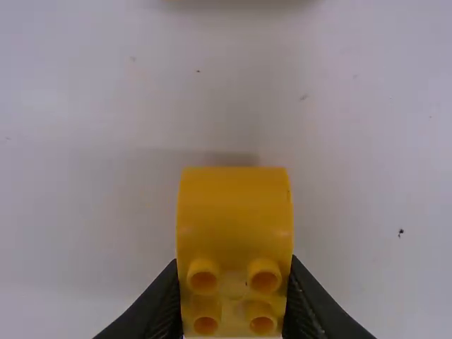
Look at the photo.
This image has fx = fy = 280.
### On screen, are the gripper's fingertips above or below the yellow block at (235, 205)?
below

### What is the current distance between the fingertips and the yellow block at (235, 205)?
0.03 m

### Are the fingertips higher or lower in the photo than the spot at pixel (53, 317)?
higher

